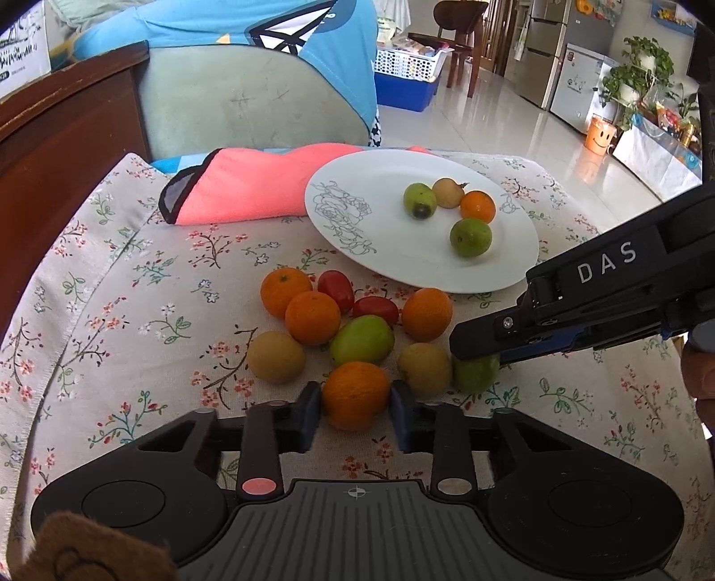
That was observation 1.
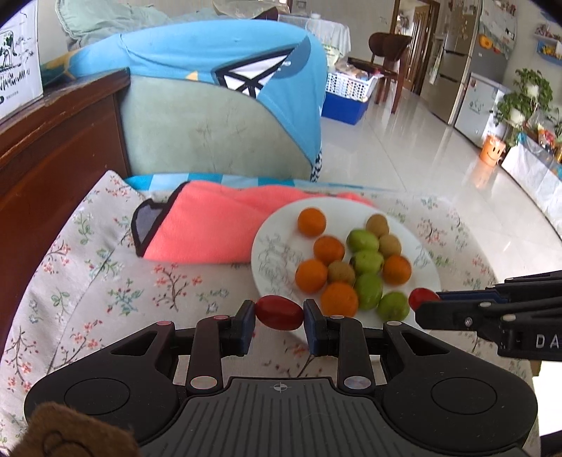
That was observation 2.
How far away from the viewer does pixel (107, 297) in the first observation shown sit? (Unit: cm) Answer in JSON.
{"answer_cm": 20.5}
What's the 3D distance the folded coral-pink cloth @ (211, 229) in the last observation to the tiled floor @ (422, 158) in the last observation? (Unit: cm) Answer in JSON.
{"answer_cm": 157.0}
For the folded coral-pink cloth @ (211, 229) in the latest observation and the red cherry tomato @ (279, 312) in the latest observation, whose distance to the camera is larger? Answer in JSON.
{"answer": "folded coral-pink cloth"}
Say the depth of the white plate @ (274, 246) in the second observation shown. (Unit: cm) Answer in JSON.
{"answer_cm": 26.1}
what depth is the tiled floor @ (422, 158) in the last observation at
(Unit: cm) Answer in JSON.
{"answer_cm": 140.7}
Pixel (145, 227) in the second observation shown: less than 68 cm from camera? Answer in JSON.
{"answer": true}
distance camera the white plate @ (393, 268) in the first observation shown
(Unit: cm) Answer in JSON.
{"answer_cm": 21.6}
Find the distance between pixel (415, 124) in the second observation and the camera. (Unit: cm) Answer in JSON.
{"answer_cm": 200.5}
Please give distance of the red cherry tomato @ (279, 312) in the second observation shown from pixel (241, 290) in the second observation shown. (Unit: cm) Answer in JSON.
{"answer_cm": 11.7}
